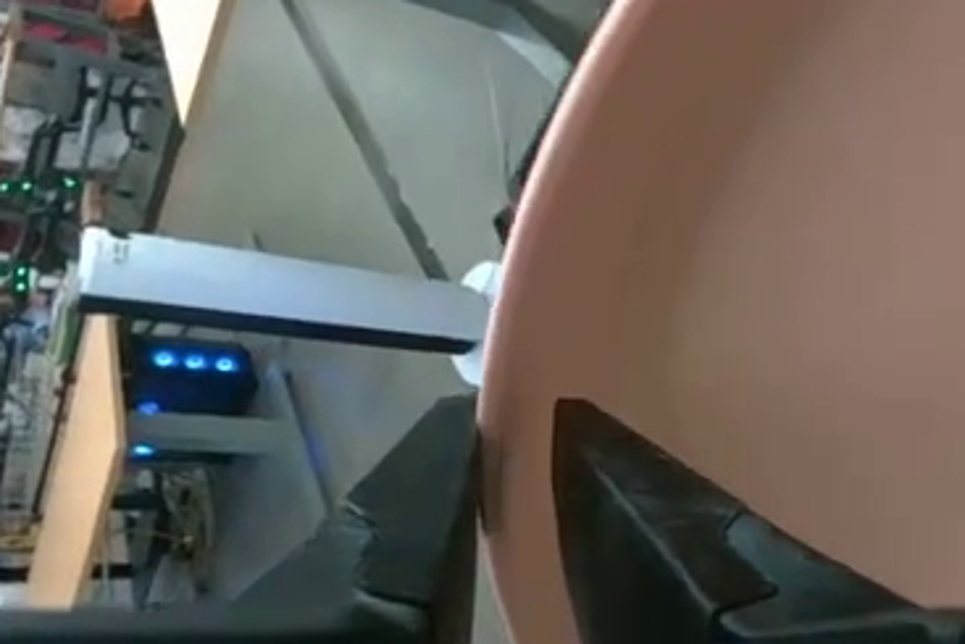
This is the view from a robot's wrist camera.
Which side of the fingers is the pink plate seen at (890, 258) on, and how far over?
From here, 2.2 inches to the right.

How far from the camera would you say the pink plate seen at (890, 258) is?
Approximately 4.9 inches.

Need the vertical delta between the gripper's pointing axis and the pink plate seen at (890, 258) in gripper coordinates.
Looks like 0.6 inches up.

